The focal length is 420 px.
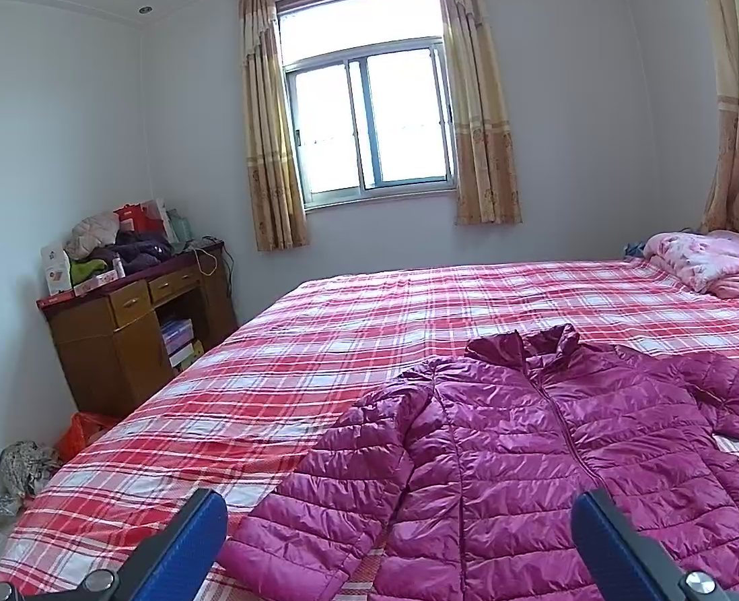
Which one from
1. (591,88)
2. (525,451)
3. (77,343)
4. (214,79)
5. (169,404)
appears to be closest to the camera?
(525,451)

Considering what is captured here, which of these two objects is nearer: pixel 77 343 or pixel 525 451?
pixel 525 451

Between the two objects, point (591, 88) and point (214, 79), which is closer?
point (591, 88)

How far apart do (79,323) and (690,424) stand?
2231 mm

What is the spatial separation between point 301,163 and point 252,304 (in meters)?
0.987

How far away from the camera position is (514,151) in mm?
2199

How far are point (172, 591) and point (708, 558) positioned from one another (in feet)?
1.321

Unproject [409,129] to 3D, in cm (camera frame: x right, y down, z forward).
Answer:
(22.7, -105.7, 240.1)

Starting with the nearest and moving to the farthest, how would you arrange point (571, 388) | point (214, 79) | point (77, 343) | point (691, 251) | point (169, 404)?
point (571, 388) < point (169, 404) < point (691, 251) < point (77, 343) < point (214, 79)

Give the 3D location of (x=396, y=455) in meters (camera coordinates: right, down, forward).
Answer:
(0.030, 0.171, 0.440)

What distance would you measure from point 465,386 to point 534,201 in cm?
197.4

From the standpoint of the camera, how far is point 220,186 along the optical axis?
2.581 metres

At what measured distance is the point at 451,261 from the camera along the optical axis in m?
2.437

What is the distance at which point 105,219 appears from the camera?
1.998 metres

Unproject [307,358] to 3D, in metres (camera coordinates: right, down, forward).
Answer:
(-0.130, 0.120, 0.864)

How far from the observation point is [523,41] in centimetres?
201.8

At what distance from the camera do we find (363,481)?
1.391 ft

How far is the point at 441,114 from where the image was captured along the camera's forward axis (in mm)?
2318

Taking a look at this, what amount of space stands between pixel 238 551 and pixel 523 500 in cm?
28.4

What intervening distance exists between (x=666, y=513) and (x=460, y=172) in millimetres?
2166

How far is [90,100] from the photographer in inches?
78.15

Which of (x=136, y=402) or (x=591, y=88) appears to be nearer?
(x=136, y=402)

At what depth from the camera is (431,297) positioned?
120.7cm
